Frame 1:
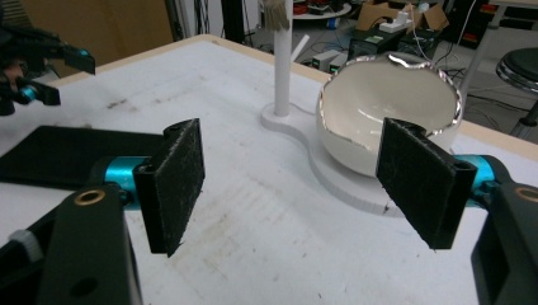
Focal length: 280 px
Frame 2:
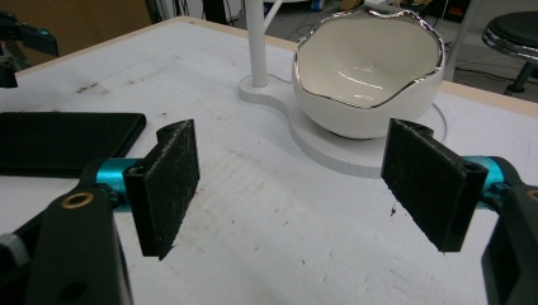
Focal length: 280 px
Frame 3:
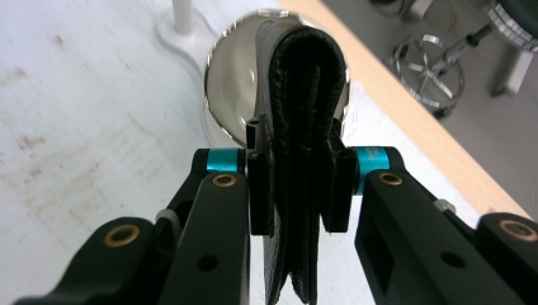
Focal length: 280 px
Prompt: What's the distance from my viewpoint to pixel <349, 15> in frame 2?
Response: About 27.2 centimeters.

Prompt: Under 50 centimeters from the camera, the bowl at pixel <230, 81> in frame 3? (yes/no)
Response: yes

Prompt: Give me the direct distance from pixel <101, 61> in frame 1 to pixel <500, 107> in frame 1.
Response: Straight line: 238.0 centimeters.

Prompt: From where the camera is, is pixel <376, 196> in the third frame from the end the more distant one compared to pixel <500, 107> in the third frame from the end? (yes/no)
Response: no

